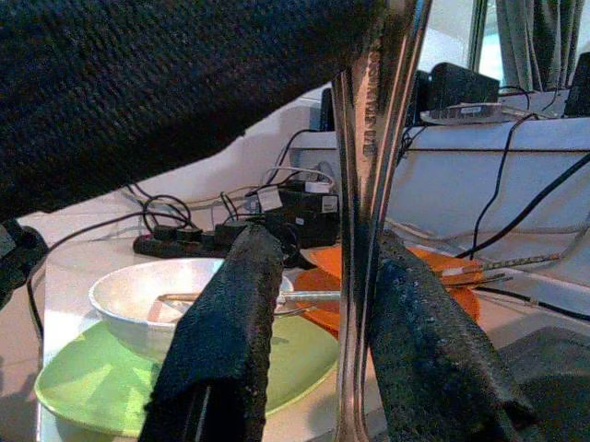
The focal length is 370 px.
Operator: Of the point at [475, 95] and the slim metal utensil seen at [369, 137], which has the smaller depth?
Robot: The slim metal utensil seen at [369, 137]
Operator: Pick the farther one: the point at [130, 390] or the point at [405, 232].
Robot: The point at [405, 232]
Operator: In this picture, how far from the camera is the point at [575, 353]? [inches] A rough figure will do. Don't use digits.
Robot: Fourteen inches
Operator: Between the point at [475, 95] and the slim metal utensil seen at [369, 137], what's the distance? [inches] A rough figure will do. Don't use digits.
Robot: Twenty-seven inches
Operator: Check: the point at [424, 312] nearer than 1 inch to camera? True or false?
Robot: False
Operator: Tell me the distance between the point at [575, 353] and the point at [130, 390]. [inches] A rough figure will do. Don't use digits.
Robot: Sixteen inches
